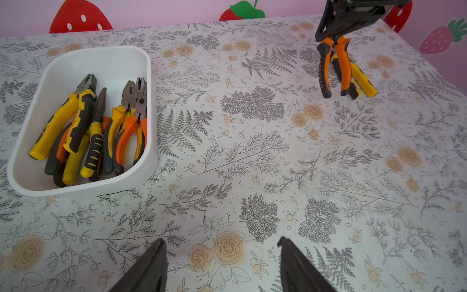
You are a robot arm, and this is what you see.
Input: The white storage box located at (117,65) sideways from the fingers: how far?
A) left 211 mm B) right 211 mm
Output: A
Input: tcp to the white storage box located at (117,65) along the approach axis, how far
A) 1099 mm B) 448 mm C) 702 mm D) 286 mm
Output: D
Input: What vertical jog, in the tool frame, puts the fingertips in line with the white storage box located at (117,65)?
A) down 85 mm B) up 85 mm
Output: B
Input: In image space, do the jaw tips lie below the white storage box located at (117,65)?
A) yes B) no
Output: A
